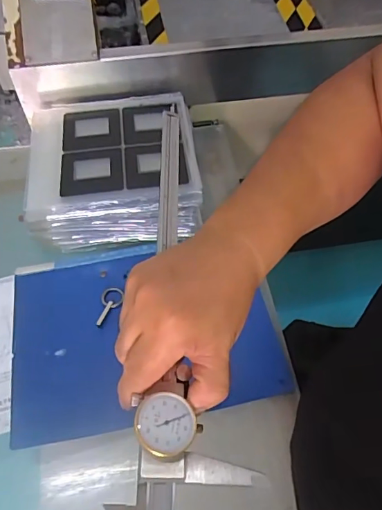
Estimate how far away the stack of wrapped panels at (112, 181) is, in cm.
66.9
